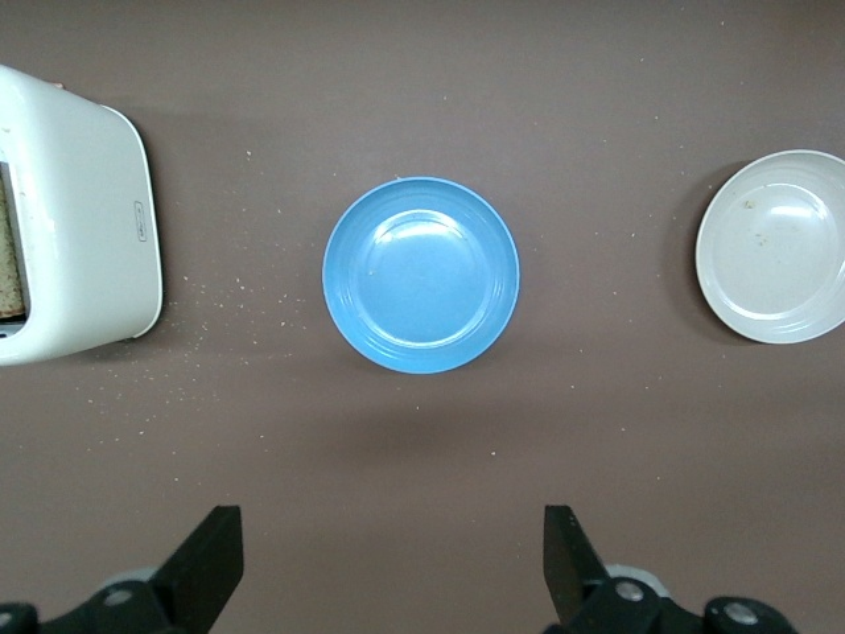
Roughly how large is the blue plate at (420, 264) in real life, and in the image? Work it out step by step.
True span ≈ 19.8 cm
Opposite edges: (421, 177), (421, 373)
Apparent span = 373 − 177 = 196 px
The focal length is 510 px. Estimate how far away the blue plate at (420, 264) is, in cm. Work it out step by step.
Depth = focal length × true span ÷ apparent span = 510 × 19.8 ÷ 196 = 51.5 cm
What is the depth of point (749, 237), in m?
0.542
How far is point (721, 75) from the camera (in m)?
0.521
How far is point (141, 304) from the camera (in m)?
0.489
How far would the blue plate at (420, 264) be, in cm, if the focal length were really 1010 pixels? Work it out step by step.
Depth = focal length × true span ÷ apparent span = 1010 × 19.8 ÷ 196 = 102.0 cm
